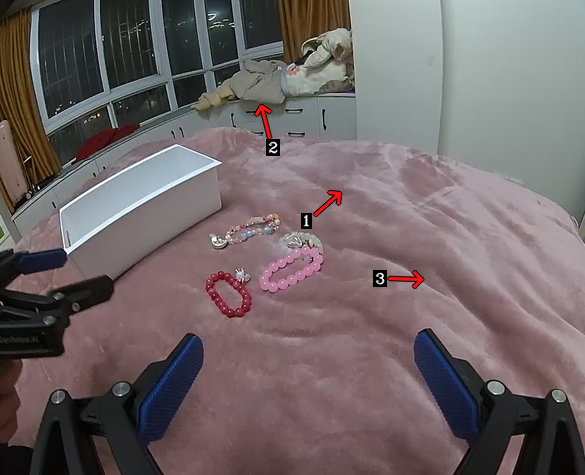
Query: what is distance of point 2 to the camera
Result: That's 168.1 centimetres.
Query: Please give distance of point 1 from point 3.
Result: Roughly 20.4 centimetres in a straight line.
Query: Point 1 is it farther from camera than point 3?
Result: Yes
